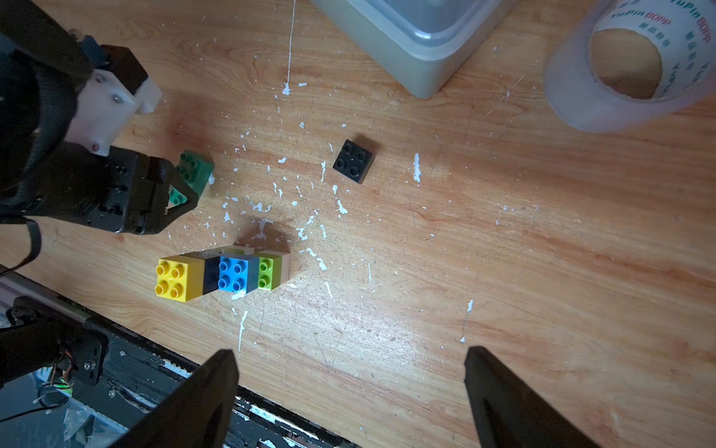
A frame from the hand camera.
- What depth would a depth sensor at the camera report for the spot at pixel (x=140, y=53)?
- 34.5 centimeters
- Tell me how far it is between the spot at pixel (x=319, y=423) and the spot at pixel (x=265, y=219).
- 23.2 centimeters
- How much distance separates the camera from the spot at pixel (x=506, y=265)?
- 24.3 centimeters
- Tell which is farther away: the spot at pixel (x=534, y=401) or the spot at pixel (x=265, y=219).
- the spot at pixel (x=265, y=219)
